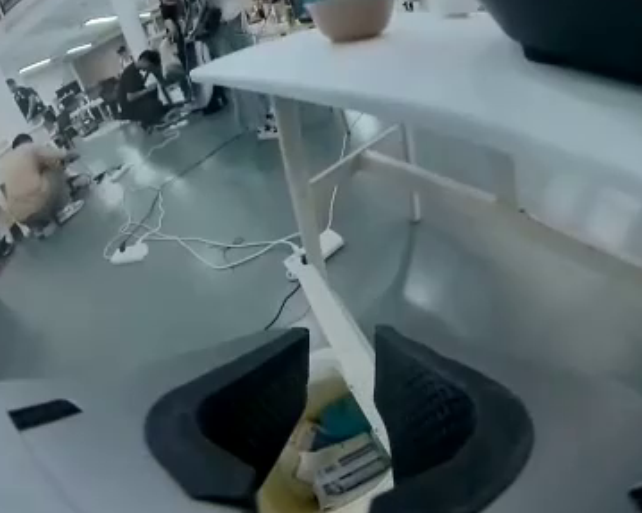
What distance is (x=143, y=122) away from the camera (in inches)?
117.32

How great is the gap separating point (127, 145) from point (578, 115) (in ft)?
12.842

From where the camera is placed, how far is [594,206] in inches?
31.59

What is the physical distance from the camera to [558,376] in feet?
1.861

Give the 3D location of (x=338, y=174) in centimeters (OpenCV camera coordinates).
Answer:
(4.0, -19.0, 60.5)

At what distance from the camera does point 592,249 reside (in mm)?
316

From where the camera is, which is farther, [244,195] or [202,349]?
[244,195]

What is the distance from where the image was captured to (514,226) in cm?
41.2

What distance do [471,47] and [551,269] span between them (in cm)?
90.4

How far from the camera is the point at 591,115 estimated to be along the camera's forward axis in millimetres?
73

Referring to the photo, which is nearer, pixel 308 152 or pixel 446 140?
pixel 446 140

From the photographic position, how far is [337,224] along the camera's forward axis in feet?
3.679

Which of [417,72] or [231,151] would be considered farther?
[231,151]

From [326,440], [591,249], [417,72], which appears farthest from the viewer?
[326,440]

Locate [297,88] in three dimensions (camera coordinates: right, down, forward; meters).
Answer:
(-0.019, -0.118, 0.168)

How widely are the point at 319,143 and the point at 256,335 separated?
1.252 metres

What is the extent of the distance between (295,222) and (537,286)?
0.966 metres

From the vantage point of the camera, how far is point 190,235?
1.327 meters

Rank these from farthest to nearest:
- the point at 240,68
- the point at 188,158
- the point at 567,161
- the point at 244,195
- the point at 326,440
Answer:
1. the point at 188,158
2. the point at 244,195
3. the point at 326,440
4. the point at 240,68
5. the point at 567,161

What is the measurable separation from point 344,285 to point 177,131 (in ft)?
9.105

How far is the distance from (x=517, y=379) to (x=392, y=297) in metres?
0.432

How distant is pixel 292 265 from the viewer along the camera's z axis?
3.232 ft

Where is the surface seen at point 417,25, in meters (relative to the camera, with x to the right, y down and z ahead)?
(0.131, -0.313, 0.269)
